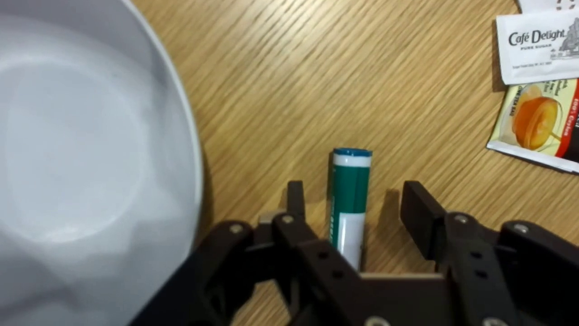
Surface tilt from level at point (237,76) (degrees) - 0 deg
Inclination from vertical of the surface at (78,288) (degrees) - 49 deg
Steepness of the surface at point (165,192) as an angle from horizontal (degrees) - 43 deg
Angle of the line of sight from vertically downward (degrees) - 9 deg
